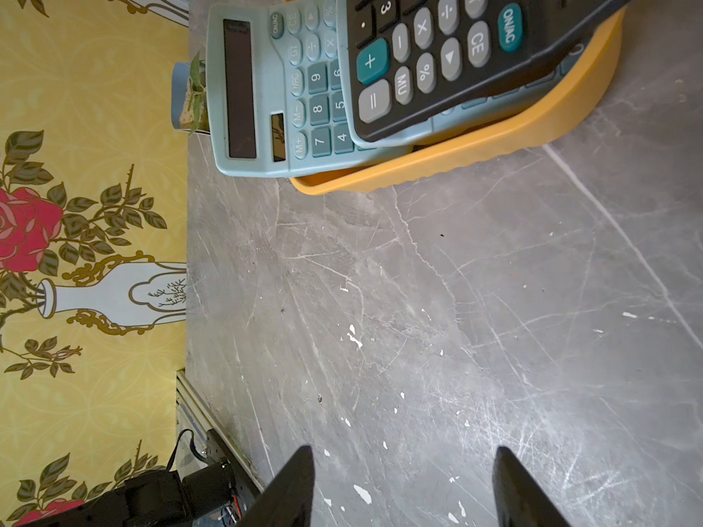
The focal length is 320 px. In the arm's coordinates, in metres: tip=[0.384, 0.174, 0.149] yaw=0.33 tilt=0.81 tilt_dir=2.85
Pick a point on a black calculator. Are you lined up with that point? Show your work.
Black calculator: at (450, 49)
Where the gripper would land, going straight down: (546, 363)
Offset right in the image ≈ -0.024 m
Offset up in the image ≈ 0.156 m
Image right, in the arm's axes = (cos(yaw), sin(yaw)) = (cos(0.33), sin(0.33)) = (0.946, 0.324)
Image up, in the arm's axes = (-sin(yaw), cos(yaw)) = (-0.324, 0.946)
Move = offset right * image right + offset up * image up = -0.024 * (0.946, 0.324) + 0.156 * (-0.324, 0.946) = (-0.073, 0.140) m
New position = tip + move = (0.384, 0.174) + (-0.073, 0.140) = (0.311, 0.314) m
Distance to move = sqrt((-0.073)^2 + 0.140^2) = 0.158 m
Lined up (within 0.02 m)? 0.158 >= 0.02, so no
